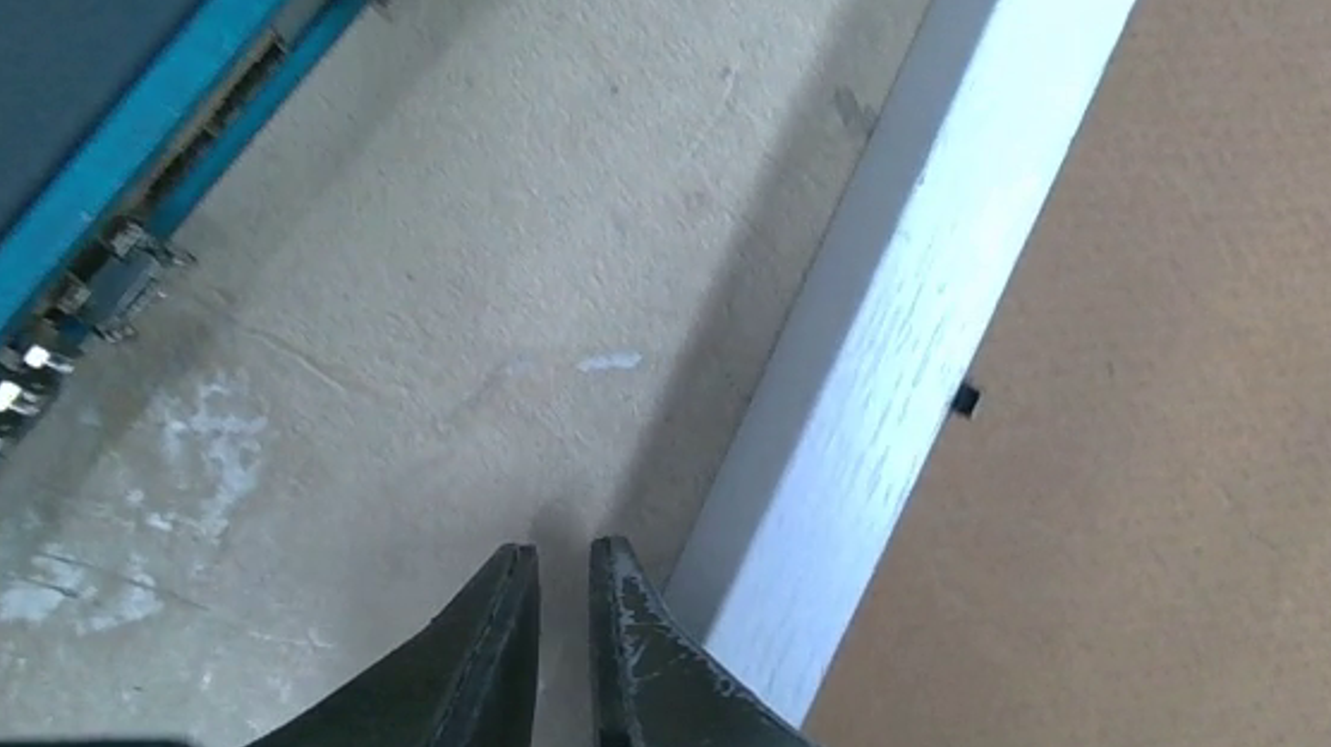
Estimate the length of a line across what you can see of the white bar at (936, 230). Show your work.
True span ≈ 2.6 cm
Edge pixels: (848, 190), (1011, 265)
Apparent span = √((1011 - 848)² + (265 - 190)²) = 179 px
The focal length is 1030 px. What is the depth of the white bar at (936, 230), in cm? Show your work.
Distance from the camera = focal length · true span / apparent span = 1030 · 2.6 / 179 = 15.0 cm
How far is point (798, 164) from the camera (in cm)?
15.6
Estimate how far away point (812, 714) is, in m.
0.167
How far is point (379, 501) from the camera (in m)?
0.152
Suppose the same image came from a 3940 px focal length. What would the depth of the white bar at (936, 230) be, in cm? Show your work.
Distance from the camera = focal length · true span / apparent span = 3940 · 2.6 / 179 = 57.2 cm
